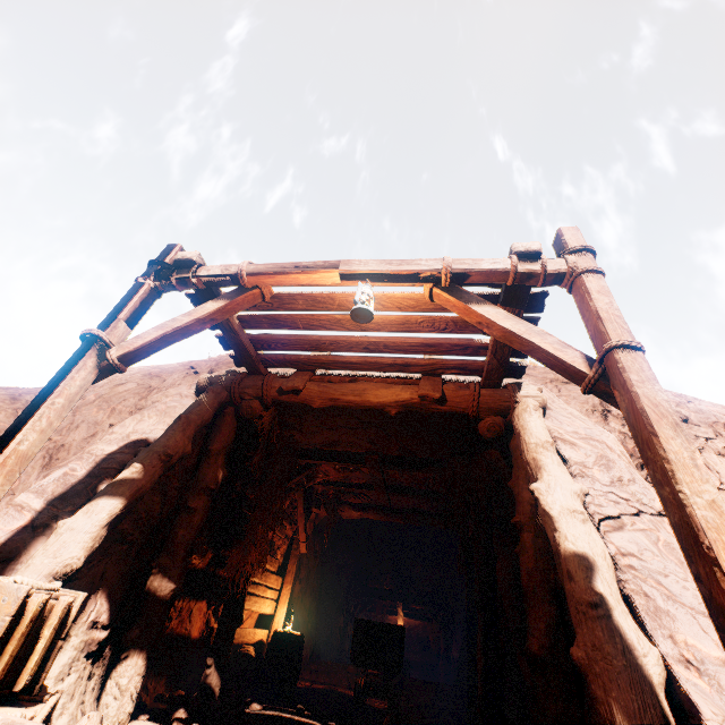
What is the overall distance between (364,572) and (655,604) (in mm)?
15975

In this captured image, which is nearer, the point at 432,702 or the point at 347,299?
the point at 347,299

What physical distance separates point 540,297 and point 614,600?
9.55ft

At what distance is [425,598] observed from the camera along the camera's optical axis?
15.5 m

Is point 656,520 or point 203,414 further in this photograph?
point 203,414

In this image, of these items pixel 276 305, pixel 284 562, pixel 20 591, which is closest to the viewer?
pixel 20 591

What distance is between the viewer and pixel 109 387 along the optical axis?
7.25 meters

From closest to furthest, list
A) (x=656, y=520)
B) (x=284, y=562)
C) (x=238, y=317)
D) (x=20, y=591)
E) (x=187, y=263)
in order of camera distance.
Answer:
(x=20, y=591) → (x=656, y=520) → (x=187, y=263) → (x=238, y=317) → (x=284, y=562)

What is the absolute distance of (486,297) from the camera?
14.0ft

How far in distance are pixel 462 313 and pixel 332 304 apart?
5.79ft

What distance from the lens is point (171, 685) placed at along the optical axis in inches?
239

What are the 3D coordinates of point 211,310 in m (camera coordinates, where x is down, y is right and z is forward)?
(-0.58, -1.69, 4.05)

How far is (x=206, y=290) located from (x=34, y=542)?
123 inches

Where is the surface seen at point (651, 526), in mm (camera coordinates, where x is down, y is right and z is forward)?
(1538, 2720, 3406)

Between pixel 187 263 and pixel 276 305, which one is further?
pixel 276 305

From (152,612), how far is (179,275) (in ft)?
13.4

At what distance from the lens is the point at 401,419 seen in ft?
20.7

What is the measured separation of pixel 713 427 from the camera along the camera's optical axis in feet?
17.6

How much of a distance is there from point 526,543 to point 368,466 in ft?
11.8

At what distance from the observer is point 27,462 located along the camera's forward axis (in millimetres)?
3240

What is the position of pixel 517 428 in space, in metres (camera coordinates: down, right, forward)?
(0.87, 2.04, 4.78)

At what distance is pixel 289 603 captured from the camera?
10414mm

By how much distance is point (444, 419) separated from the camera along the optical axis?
5945 millimetres
